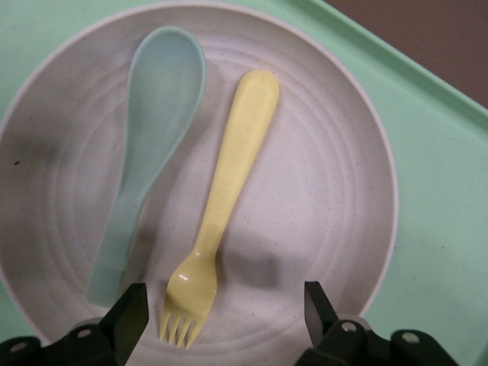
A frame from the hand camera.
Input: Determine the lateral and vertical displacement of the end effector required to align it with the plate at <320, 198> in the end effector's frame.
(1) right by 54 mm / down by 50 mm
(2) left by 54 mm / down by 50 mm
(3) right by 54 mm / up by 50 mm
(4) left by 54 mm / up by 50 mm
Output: 3
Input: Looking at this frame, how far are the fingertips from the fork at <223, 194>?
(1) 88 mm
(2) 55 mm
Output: 2
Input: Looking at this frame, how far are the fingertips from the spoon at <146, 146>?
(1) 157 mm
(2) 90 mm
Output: 2
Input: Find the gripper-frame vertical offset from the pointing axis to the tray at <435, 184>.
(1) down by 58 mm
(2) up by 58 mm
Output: 2
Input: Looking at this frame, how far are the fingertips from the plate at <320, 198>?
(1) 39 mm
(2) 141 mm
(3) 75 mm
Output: 3
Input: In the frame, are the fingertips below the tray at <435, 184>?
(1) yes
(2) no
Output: 1
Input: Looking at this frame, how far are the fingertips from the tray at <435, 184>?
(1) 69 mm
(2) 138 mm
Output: 2
